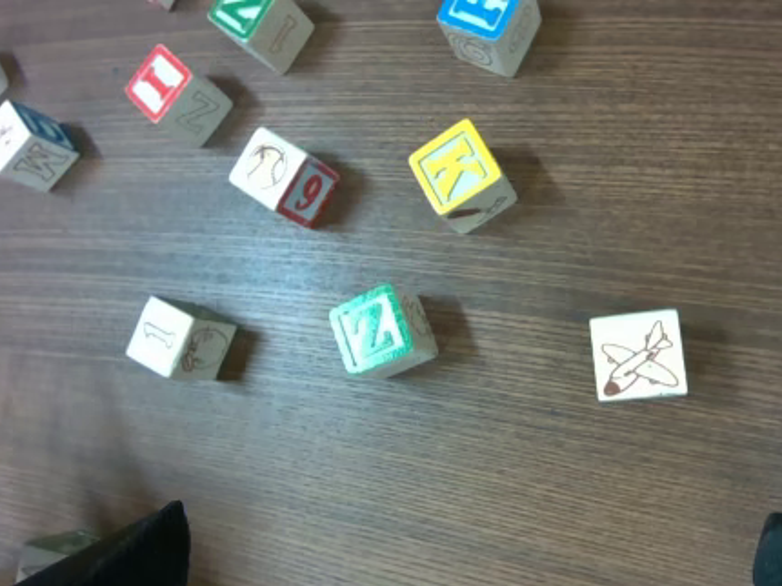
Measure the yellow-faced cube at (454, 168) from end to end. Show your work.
True span ≈ 3.9 cm
Endpoints: (436, 138), (487, 220)
Span in the image = √((487 - 436)² + (220 - 138)²) = 97 px
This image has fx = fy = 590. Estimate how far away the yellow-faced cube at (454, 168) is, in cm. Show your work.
Depth = focal length × true span / span in the image = 590 × 3.9 / 97 = 23.7 cm
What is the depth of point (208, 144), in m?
0.304
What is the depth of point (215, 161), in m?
0.301
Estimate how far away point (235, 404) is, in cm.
28.3
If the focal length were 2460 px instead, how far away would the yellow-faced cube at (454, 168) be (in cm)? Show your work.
Depth = focal length × true span / span in the image = 2460 × 3.9 / 97 = 98.9 cm
